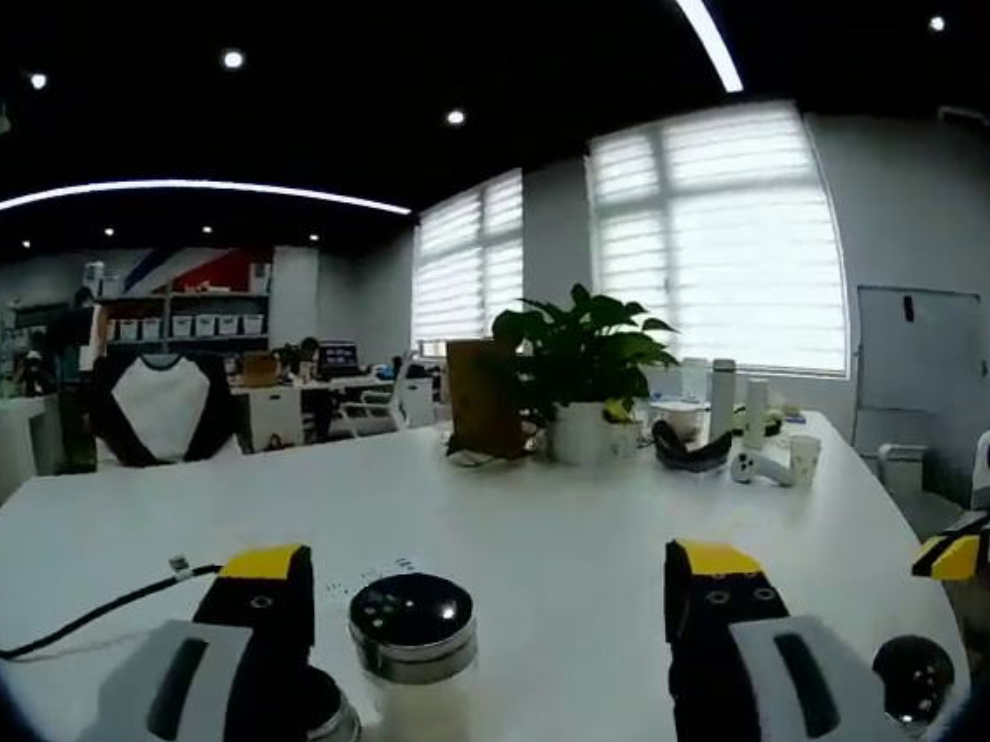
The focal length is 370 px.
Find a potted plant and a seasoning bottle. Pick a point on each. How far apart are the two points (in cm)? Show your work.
Potted plant: pixel (578, 381), depth ≈ 71.8 cm
Seasoning bottle: pixel (412, 622), depth ≈ 11.9 cm
Difference across the image ≈ 22.7 cm
Depth difference = 71.8 - 11.9 = 59.9 cm
Total distance = √(difference across the image² + depth difference²) = √(22.7² + 59.9²) = 64.1 cm
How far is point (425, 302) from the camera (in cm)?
391.6
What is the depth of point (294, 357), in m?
2.611
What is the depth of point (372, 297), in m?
4.739
